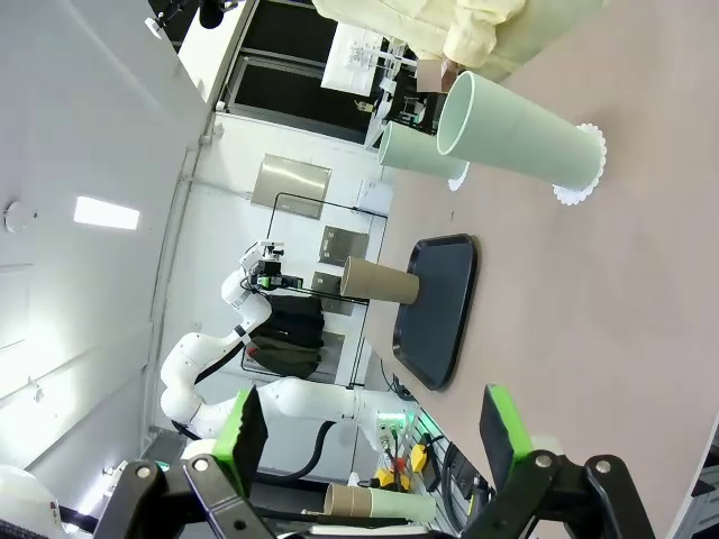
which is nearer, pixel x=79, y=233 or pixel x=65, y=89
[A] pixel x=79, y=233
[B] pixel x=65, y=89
B
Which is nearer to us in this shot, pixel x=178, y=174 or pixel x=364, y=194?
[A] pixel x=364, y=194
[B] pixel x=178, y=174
B
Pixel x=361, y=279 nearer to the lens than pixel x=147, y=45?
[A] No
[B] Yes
B
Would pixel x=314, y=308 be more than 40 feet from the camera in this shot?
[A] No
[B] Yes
A
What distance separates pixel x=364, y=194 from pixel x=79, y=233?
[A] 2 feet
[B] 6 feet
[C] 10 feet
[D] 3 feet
C
